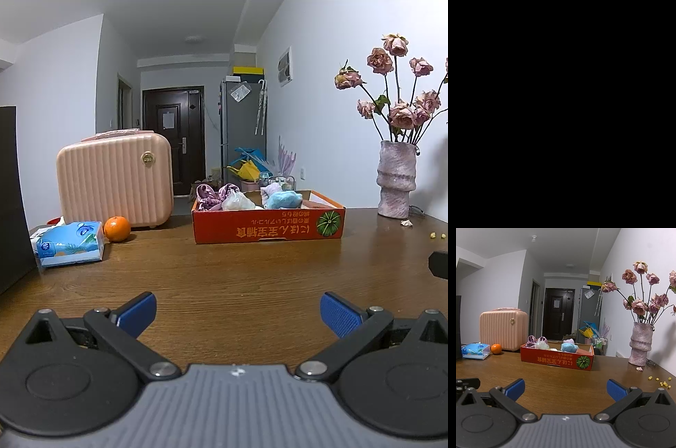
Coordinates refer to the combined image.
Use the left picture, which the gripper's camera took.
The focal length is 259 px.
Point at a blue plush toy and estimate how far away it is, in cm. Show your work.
Pixel: (283, 199)
Opposite edges: (265, 200), (302, 199)
Size in pixels = sqrt((302 - 265)**2 + (200 - 199)**2) = 37 px
Actual size ~ 9.1 cm
Depth = focal length * actual size / size in pixels = 259 * 9.1 / 37 = 63.7 cm
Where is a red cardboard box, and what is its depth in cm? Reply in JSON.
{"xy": [268, 227], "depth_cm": 53.6}
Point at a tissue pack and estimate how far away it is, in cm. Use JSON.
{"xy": [70, 242], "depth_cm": 41.8}
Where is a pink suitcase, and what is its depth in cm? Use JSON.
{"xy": [116, 181], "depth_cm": 57.7}
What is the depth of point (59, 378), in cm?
4.5
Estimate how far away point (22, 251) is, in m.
0.37
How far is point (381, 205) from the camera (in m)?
0.76
